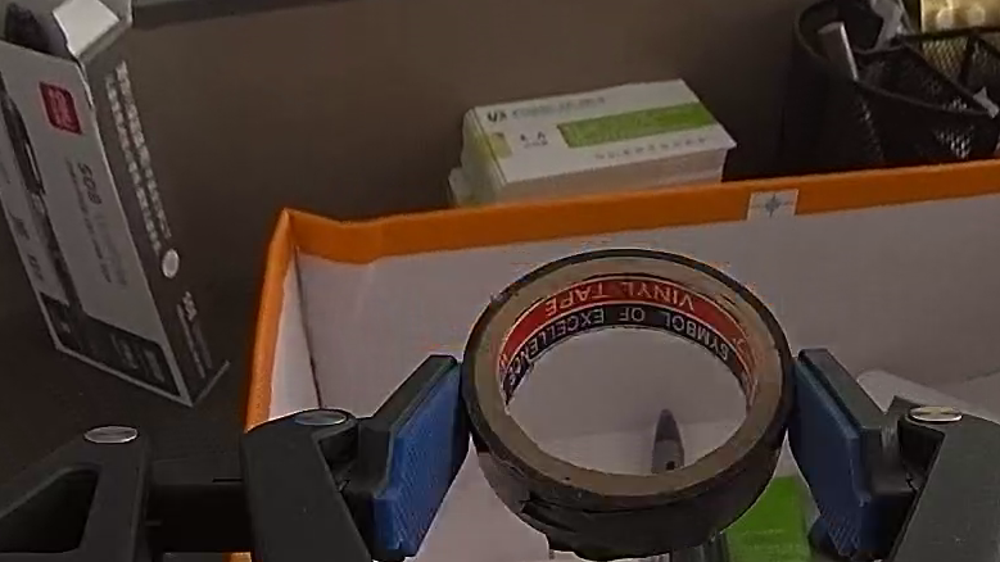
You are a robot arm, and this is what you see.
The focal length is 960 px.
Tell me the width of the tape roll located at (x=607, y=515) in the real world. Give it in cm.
4.7 centimeters
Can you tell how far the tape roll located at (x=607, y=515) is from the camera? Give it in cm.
12.5 centimeters
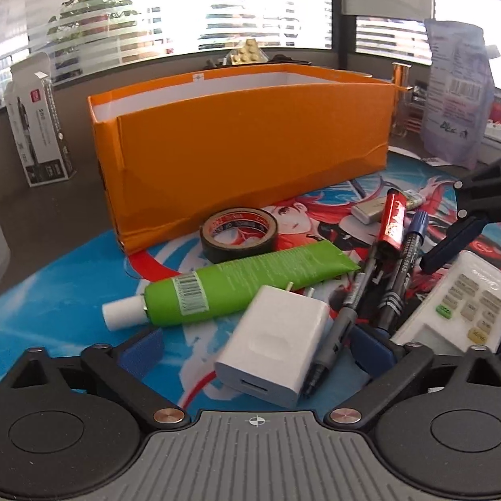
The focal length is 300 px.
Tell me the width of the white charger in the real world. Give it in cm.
3.8 centimeters
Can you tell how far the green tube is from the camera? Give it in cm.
16.9 centimeters
